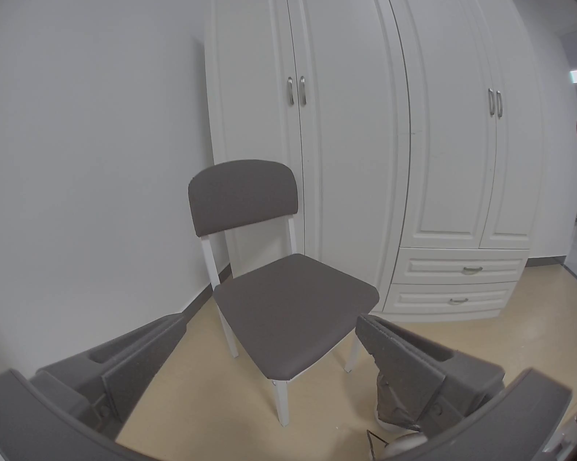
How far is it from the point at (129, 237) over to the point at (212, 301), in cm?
67.7 cm
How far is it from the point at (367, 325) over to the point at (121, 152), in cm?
81.2 cm
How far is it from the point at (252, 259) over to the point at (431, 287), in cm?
87.2 cm
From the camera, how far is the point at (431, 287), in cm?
75.3 cm
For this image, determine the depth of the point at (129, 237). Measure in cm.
56.6 cm
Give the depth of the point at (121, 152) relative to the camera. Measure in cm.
48.5 cm
